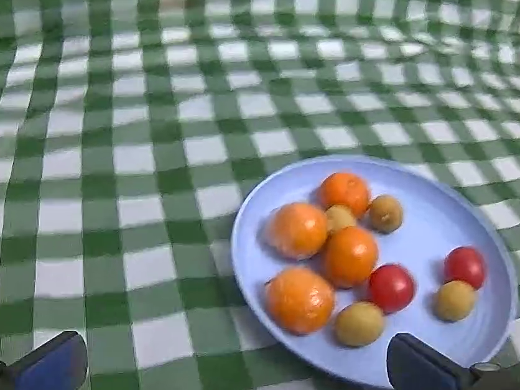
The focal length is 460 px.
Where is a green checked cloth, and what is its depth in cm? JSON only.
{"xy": [147, 10], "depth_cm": 52.4}
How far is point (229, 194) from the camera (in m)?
0.356
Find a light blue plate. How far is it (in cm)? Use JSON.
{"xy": [440, 221], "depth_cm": 33.7}
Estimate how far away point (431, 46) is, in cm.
57.4
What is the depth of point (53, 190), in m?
0.336
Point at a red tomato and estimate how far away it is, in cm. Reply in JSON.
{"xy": [392, 285], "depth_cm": 27.0}
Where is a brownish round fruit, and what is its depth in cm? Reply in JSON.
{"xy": [385, 215], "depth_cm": 32.0}
